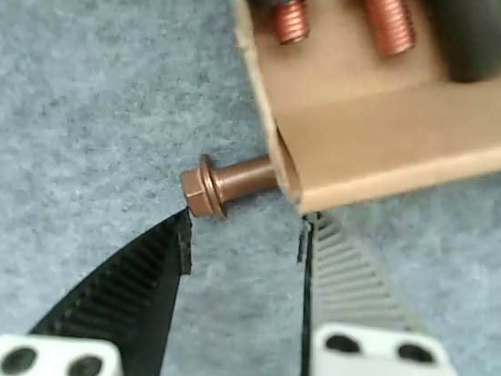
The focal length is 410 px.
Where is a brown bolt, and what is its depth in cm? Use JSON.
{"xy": [210, 187], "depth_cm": 12.0}
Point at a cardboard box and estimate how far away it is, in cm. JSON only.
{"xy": [361, 125], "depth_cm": 9.9}
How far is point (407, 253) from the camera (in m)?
0.14
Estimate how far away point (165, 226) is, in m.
0.12
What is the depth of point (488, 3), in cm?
9.4
